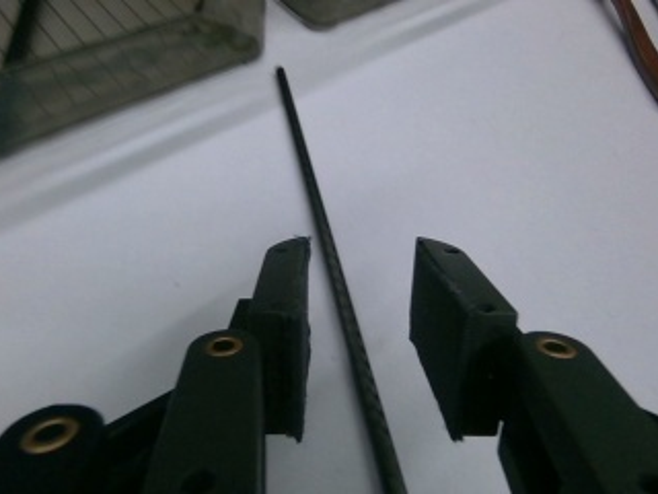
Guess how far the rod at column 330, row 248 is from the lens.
165 millimeters
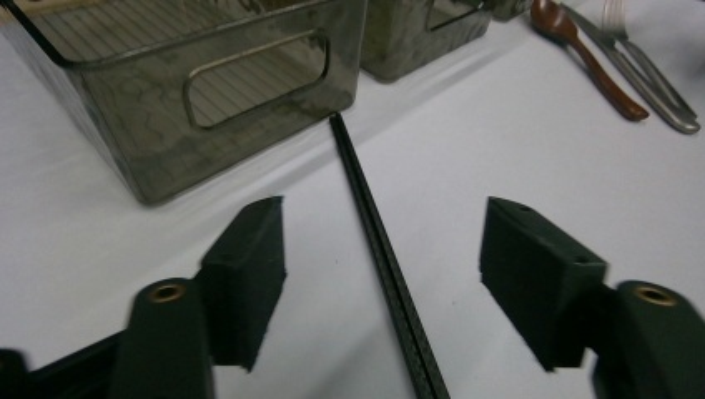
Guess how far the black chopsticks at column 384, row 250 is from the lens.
181 millimeters
